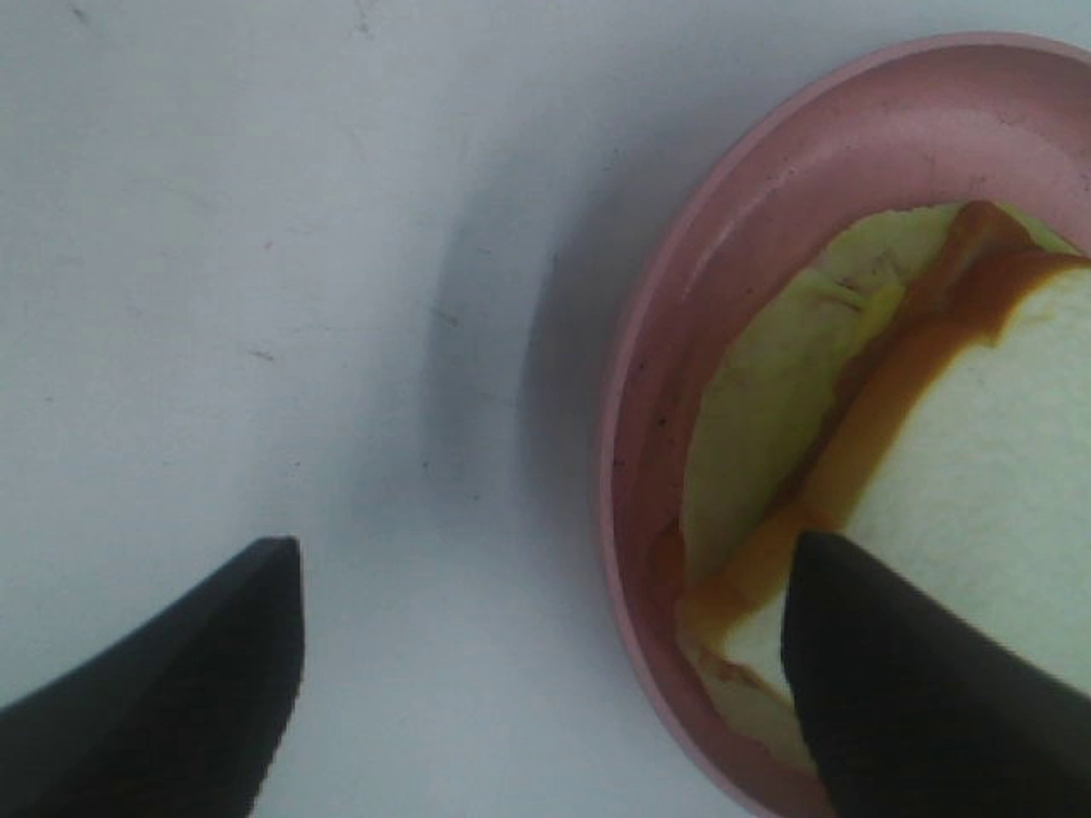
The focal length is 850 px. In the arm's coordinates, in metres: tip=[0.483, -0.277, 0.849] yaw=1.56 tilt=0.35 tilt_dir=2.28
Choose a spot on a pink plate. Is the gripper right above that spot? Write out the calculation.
Pink plate: pixel (636, 426)
Going straight down, the gripper lands at: (437, 451)
Offset right in the image ≈ 0.049 m
Offset up in the image ≈ 0.006 m
Image right, in the arm's axes = (cos(yaw), sin(yaw)) = (cos(1.56), sin(1.56)) = (0.011, 1.000)
Image up, in the arm's axes = (-sin(yaw), cos(yaw)) = (-1.000, 0.011)
Move = offset right × image right + offset up × image up = 0.049 × (0.011, 1.000) + 0.006 × (-1.000, 0.011) = (-0.005, 0.049) m
Goal = tip + move = (0.483, -0.277) + (-0.005, 0.049) = (0.478, -0.228) m
Distance to move = √((-0.005)² + 0.049²) = 0.049 m
Lined up (within 0.02 m)? 0.049 ≥ 0.02, so no
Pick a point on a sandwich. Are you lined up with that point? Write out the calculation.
Sandwich: pixel (964, 496)
Going straight down, the gripper lands at: (437, 451)
Offset right in the image ≈ 0.108 m
Offset up in the image ≈ -0.004 m
Image right, in the arm's axes = (cos(yaw), sin(yaw)) = (cos(1.56), sin(1.56)) = (0.011, 1.000)
Image up, in the arm's axes = (-sin(yaw), cos(yaw)) = (-1.000, 0.011)
Move = offset right × image right + offset up × image up = 0.108 × (0.011, 1.000) + (-0.004) × (-1.000, 0.011) = (0.005, 0.108) m
Goal = tip + move = (0.483, -0.277) + (0.005, 0.108) = (0.488, -0.169) m
Distance to move = √(0.005² + 0.108²) = 0.108 m
Lined up (within 0.02 m)? 0.108 ≥ 0.02, so no
